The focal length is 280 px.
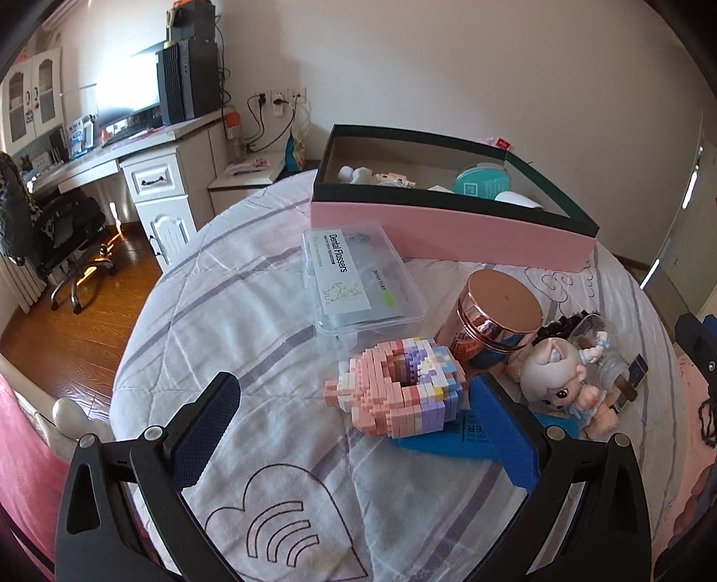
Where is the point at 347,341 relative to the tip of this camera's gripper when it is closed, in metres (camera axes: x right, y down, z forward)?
(-0.002, -0.010, 0.014)

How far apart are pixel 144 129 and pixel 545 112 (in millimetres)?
2059

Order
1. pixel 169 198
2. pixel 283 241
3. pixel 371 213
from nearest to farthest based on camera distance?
pixel 371 213, pixel 283 241, pixel 169 198

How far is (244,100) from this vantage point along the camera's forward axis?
1.022 meters

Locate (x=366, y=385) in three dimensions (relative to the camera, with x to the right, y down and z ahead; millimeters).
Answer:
(6, 39, 113)

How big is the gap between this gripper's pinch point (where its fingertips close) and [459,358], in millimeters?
56

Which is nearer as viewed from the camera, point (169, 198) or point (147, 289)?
point (169, 198)

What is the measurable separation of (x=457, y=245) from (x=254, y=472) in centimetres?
20.8

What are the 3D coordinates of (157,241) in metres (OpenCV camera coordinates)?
(-0.849, -0.234, 0.975)

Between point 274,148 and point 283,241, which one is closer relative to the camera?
point 283,241

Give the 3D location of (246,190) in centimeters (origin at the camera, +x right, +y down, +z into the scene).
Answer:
(-42.3, -41.8, 99.2)

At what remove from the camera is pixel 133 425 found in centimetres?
10.3

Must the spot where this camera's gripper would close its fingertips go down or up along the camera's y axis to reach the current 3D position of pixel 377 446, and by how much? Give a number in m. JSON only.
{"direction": "down", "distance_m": 0.035}

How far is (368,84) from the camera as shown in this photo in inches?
39.72

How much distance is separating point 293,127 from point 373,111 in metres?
0.387

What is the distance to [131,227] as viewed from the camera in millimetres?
1535

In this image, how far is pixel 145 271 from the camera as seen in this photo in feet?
4.043

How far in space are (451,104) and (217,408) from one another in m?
1.473

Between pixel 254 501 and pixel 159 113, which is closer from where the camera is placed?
pixel 254 501

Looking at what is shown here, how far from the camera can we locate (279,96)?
3.371 feet

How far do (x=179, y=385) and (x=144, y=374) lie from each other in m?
0.029

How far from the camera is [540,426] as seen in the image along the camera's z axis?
0.065 m

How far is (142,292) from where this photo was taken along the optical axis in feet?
3.693

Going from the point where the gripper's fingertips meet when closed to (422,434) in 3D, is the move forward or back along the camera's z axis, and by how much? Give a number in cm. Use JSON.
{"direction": "back", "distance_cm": 2.0}

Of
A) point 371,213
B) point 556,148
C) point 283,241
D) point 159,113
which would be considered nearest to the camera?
point 371,213

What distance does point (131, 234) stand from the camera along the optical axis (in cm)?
150.2

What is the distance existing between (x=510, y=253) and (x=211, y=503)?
272mm
